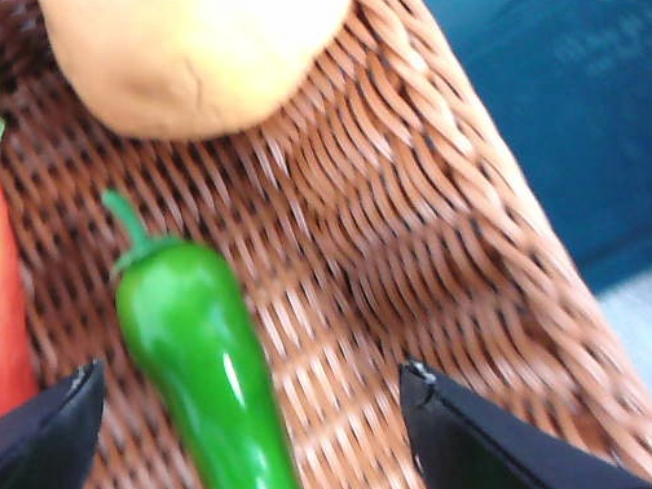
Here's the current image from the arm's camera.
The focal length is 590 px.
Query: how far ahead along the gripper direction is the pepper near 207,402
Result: 11mm.
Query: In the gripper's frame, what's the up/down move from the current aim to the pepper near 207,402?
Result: 14mm down.
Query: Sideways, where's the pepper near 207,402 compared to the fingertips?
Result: 12mm to the left.
